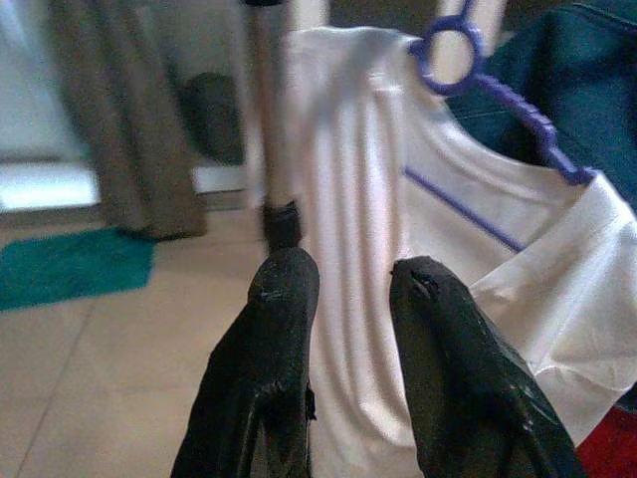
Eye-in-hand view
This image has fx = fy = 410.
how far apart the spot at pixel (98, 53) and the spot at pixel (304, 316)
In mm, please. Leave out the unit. 1093
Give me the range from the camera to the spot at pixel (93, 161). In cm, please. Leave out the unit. 105.7
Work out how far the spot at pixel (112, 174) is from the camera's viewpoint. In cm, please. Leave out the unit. 107.7
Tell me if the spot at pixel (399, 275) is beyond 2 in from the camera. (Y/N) Y
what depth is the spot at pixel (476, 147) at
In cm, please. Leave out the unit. 28.0
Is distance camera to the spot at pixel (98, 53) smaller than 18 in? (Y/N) N
